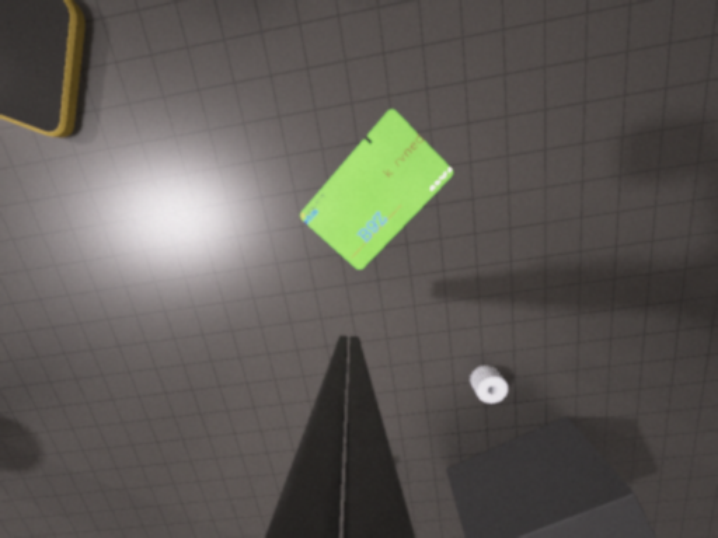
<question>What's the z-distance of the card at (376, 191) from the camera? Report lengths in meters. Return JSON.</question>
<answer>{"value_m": 0.183}</answer>
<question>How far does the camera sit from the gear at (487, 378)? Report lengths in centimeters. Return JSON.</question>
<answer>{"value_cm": 20.0}</answer>
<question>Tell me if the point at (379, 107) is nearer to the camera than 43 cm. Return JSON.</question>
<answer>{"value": true}</answer>
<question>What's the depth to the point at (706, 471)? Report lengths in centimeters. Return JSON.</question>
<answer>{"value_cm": 22.9}</answer>
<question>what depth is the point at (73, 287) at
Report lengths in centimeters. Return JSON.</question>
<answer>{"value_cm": 20.7}</answer>
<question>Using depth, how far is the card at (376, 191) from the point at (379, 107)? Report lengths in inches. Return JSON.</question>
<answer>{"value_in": 1.9}</answer>
